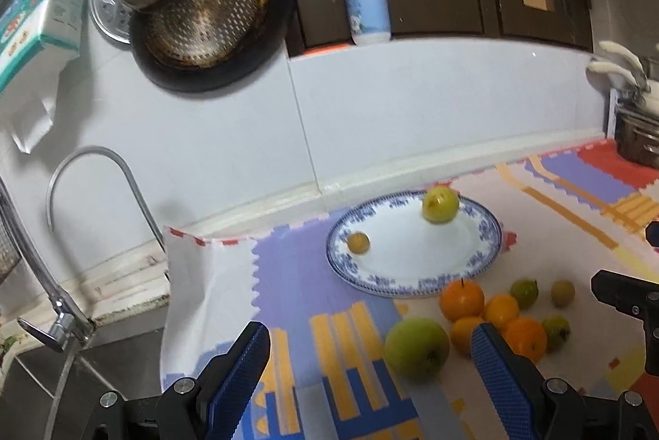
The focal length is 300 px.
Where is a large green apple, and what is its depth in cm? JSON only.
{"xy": [415, 350], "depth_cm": 19.8}
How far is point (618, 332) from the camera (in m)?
0.198
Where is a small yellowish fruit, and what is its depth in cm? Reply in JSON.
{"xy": [561, 292], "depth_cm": 23.6}
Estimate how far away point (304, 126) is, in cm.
38.3
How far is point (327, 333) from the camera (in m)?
0.273
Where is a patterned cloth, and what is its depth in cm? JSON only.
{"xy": [297, 285], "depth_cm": 33.9}
